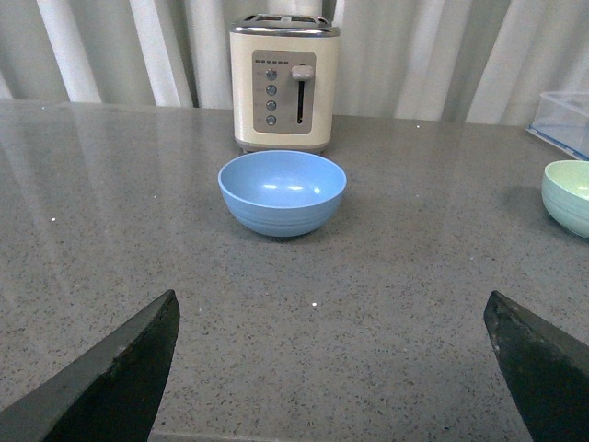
> The blue bowl at pixel (x=282, y=192) - right of the hand or not?
nope
> Report the depth value at the blue bowl at pixel (x=282, y=192).
about 45.3 cm
> If you want to line up with the green bowl at pixel (x=570, y=195), is it a left or a right move?
right
> Tell me the distance from the camera to the green bowl at pixel (x=570, y=195).
about 38.7 cm
